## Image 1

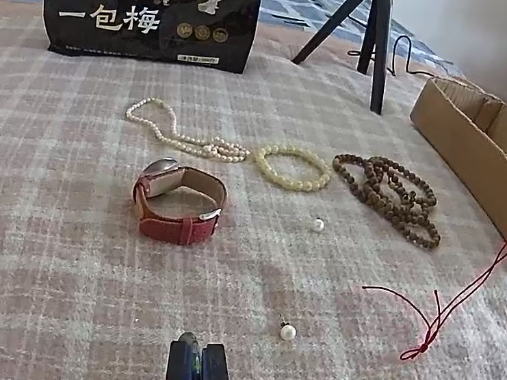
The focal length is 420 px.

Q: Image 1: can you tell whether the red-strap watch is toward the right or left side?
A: left
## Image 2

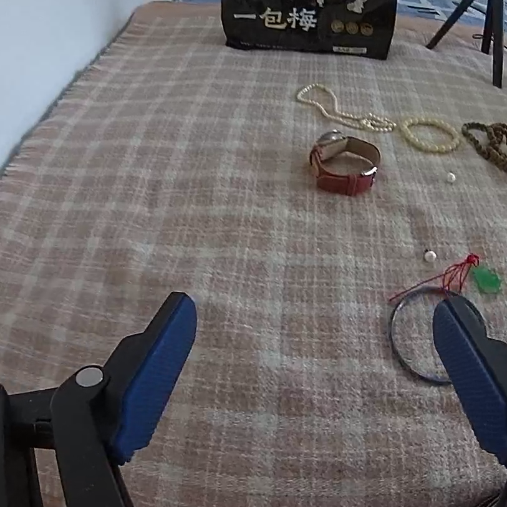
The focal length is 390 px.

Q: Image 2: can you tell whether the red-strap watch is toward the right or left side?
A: right
